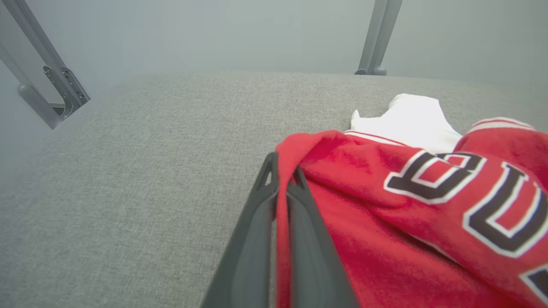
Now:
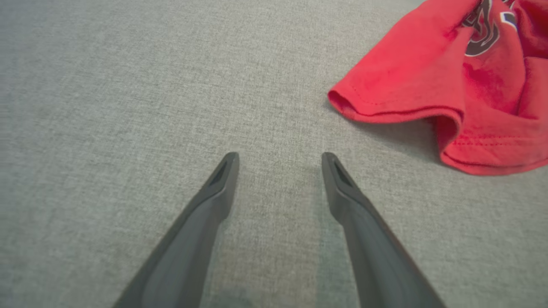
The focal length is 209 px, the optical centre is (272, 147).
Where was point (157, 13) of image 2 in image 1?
[173, 170]
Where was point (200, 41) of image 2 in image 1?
[215, 205]
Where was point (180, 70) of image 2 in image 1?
[199, 252]
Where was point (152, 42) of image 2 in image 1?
[170, 214]
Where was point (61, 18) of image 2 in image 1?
[86, 186]
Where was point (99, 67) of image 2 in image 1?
[123, 258]
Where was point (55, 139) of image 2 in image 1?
out of view
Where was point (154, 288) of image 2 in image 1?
on the gripper
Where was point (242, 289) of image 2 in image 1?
out of view
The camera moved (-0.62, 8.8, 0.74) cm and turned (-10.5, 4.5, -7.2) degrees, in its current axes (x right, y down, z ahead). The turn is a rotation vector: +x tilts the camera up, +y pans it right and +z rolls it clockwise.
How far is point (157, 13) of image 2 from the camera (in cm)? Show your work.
In image 1: (173, 170)
Lens distortion: small
Without the rotation = (173, 170) rotated by (10.5, -4.5, 7.2) degrees = (152, 118)
Parallax in y = 118 - 13 = 105 px
Pixels from centre = 118 - 147 = -29 px
Depth = (focal length * move down - pixels from centre * move ahead) / parallax = (209 * 8.8 - (-29) * 0.74) / 105 = (1839.2 - (-21.46)) / 105 = 1860.66 / 105 = 17.7 cm
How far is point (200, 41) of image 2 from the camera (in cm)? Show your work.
In image 1: (215, 205)
Lens distortion: small
Without the rotation = (215, 205) rotated by (10.5, -4.5, 7.2) degrees = (194, 158)
Parallax in y = 158 - 41 = 117 px
Pixels from centre = 158 - 147 = 11 px
Depth = (focal length * move down - pixels from centre * move ahead) / parallax = (209 * 8.8 - 11 * 0.74) / 117 = (1839.2 - 8.14) / 117 = 1831.06 / 117 = 15.7 cm
